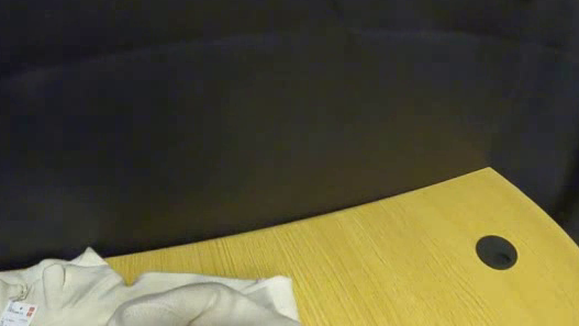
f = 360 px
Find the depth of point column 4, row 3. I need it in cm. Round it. 13 cm.
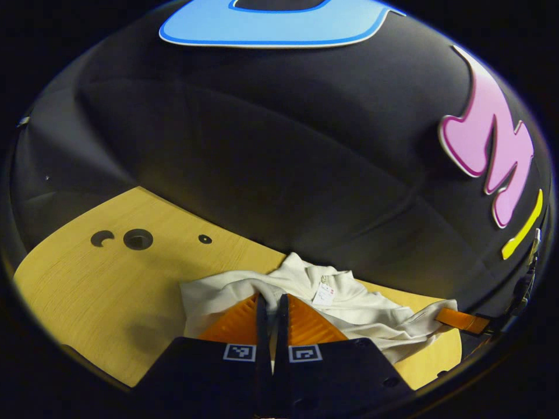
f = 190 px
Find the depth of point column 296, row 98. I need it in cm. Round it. 15 cm.
